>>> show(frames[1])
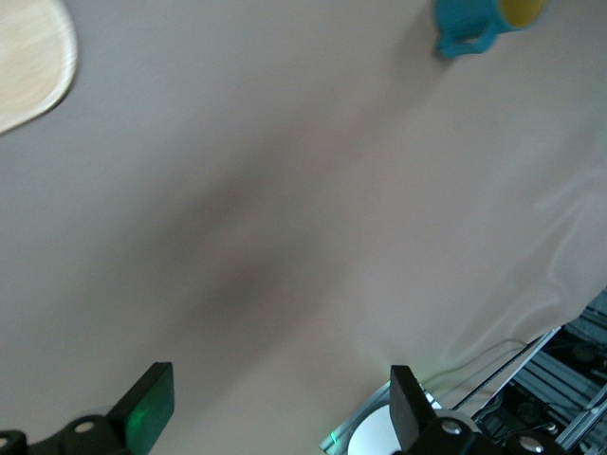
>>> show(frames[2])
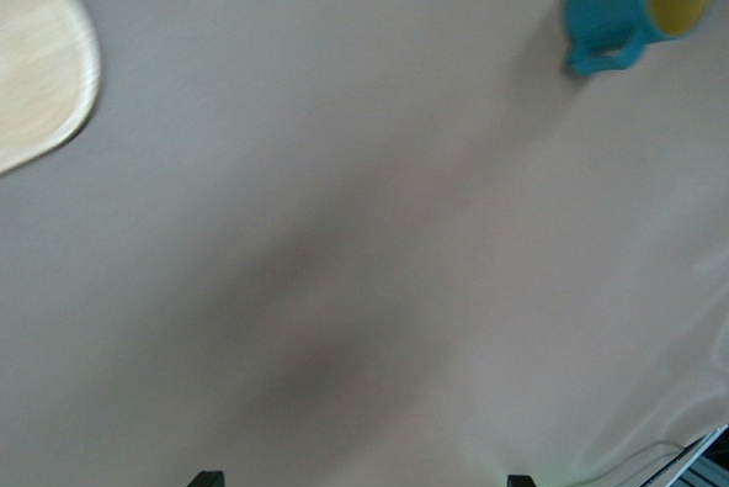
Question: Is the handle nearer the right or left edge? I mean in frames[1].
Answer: Right

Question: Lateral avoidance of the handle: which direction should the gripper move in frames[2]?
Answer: Left

